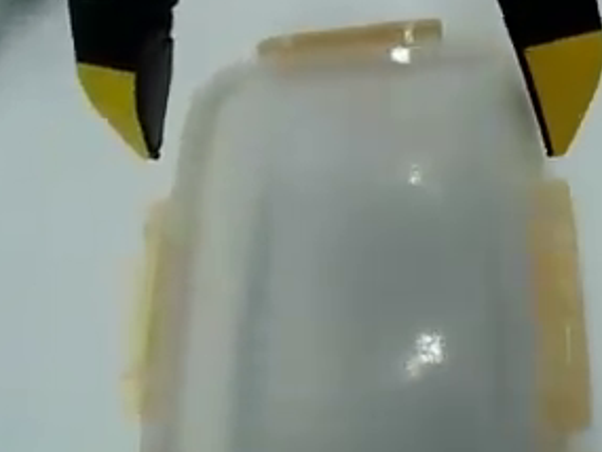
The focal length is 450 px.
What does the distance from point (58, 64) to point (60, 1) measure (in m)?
0.137

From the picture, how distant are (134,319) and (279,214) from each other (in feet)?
0.293

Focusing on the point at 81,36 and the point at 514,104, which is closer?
the point at 81,36

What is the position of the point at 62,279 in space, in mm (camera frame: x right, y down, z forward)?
(-140, 28, 233)

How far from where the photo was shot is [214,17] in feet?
0.924

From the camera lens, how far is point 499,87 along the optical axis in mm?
196

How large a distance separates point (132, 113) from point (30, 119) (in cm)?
24.9

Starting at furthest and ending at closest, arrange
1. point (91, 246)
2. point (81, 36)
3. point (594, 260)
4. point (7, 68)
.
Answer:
point (7, 68), point (91, 246), point (594, 260), point (81, 36)

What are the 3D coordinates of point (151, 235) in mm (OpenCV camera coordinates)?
(-78, 4, 223)

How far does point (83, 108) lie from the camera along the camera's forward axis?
28.8 cm

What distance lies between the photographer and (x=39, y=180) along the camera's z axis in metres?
0.275

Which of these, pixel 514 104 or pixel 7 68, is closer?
pixel 514 104

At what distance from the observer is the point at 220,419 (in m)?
0.177

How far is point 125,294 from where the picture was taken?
0.702 feet

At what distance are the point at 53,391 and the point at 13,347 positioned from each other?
0.050 meters

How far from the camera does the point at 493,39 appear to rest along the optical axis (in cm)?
21.2

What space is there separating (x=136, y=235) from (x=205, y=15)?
0.535ft

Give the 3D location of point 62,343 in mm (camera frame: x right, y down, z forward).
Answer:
(-134, 61, 217)

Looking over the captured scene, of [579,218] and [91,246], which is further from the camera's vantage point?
[91,246]

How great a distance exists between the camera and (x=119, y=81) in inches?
5.00

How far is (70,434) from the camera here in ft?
0.640

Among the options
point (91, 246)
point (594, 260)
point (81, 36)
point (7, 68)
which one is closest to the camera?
point (81, 36)

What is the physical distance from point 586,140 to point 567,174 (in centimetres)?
2.3
